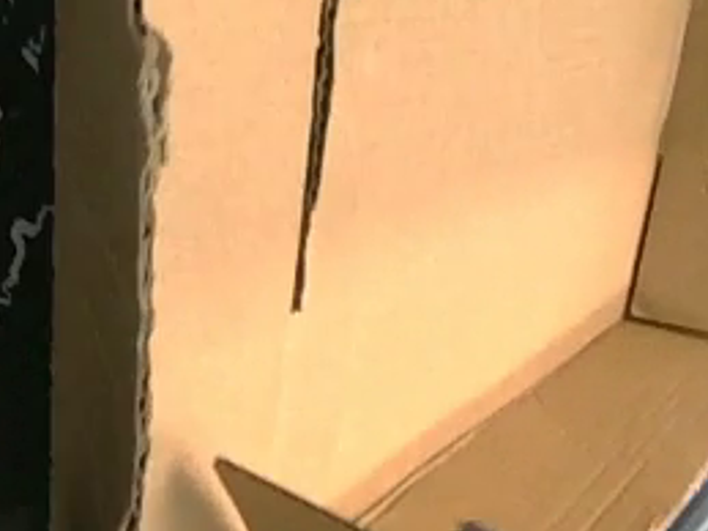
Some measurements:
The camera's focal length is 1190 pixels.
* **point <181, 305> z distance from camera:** 21.0 cm
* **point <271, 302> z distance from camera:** 23.7 cm
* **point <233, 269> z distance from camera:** 22.2 cm
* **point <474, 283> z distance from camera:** 33.1 cm
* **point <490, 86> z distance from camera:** 30.8 cm
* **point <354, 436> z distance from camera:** 28.5 cm
